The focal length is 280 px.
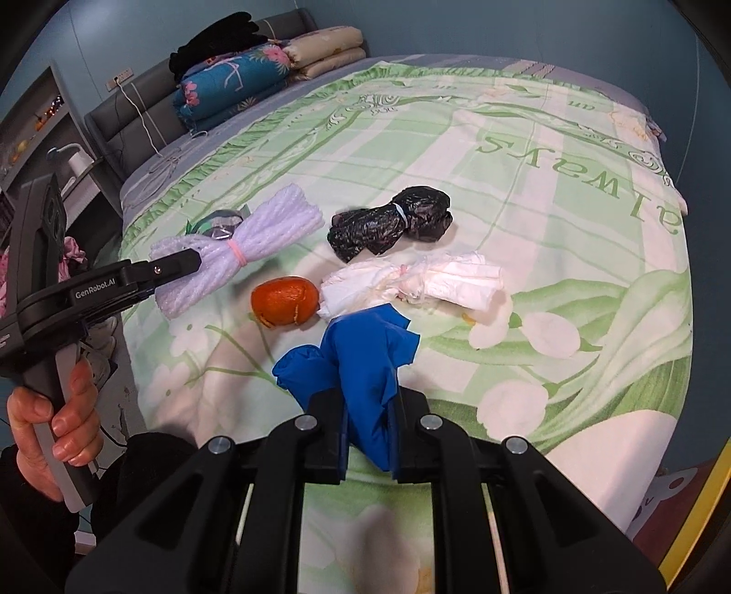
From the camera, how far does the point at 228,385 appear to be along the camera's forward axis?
0.709ft

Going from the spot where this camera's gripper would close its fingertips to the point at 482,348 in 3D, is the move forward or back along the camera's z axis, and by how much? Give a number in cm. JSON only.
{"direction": "forward", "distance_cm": 6.1}

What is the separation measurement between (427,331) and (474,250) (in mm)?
99

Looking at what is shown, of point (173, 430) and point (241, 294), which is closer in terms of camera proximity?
point (173, 430)

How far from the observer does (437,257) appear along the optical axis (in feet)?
0.717

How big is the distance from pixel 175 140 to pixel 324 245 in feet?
5.942

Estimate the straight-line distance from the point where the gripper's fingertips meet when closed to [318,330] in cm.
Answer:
11.3

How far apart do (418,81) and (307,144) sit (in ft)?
1.478

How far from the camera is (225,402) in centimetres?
20.5

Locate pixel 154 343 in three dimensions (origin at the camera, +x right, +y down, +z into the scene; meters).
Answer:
(-0.264, 0.059, 0.272)

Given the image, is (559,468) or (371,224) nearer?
(559,468)

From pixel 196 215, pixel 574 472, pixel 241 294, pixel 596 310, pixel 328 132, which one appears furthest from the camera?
pixel 328 132

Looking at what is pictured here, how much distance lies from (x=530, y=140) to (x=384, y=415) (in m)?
0.448

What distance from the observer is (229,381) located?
21.9 cm

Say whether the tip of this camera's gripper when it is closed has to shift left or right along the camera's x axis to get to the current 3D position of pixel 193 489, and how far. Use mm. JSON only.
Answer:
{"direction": "left", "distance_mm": 44}

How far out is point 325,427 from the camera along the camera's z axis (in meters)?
0.077

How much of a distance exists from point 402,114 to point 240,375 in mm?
548

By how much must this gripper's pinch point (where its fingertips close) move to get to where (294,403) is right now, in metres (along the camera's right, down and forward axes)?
(-0.055, 0.044, 0.067)

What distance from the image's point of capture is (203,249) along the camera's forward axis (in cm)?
18.8

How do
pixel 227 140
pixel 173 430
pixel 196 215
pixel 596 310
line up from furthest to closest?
pixel 227 140, pixel 196 215, pixel 173 430, pixel 596 310

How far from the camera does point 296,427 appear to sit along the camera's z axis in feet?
0.238

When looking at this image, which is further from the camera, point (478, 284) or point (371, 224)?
point (371, 224)

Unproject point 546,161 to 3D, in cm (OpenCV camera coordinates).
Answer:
(24.9, -18.7, 29.8)

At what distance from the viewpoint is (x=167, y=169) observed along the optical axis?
0.884 meters

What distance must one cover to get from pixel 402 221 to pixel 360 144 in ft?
0.913

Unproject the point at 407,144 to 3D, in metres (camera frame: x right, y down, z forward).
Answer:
(0.065, -0.245, 0.404)

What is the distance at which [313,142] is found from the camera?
51.3 centimetres
